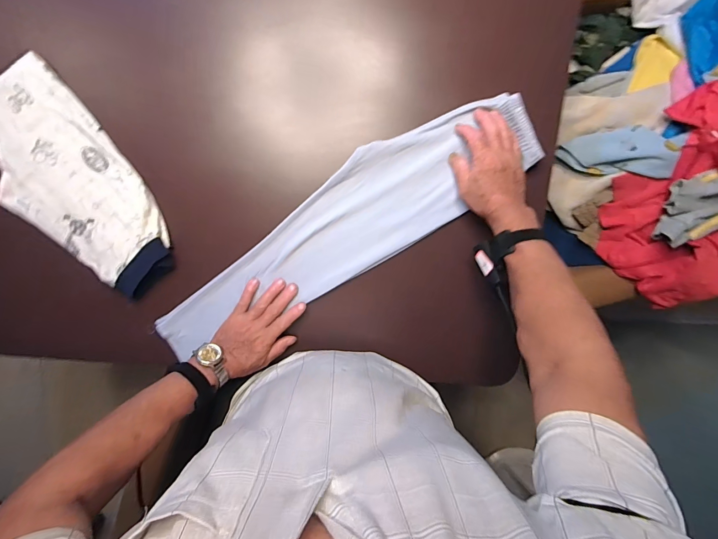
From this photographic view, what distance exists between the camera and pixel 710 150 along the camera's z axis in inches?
24.10

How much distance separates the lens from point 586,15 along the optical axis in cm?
72.6

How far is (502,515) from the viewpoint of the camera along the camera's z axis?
0.245m

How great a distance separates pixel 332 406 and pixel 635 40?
944 mm

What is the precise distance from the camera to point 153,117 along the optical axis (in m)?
0.970

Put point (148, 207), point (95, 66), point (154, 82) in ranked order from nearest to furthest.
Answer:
point (148, 207) → point (95, 66) → point (154, 82)

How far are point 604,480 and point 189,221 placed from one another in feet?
2.024

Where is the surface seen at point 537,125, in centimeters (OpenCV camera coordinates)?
(30.8, -24.9, 59.5)

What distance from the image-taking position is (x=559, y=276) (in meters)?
0.419

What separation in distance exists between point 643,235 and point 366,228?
60.2 cm

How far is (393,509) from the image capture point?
0.239 metres

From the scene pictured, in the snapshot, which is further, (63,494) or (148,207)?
(148,207)

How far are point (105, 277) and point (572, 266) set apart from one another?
38.68 inches

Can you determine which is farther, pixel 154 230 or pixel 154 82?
pixel 154 82

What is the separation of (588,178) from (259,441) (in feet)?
2.710

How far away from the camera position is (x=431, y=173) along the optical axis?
1.841ft

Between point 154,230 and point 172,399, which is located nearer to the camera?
point 172,399

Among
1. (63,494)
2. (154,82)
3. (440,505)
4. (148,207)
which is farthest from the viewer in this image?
(154,82)

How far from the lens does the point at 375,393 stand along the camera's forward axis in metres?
0.397

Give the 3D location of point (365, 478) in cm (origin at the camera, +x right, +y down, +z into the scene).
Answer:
(0.5, 15.9, 26.2)

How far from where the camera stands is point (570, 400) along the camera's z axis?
1.098 ft

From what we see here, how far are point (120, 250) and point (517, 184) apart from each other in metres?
0.629

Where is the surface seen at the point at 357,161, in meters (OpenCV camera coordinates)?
(-0.002, -0.173, 0.550)
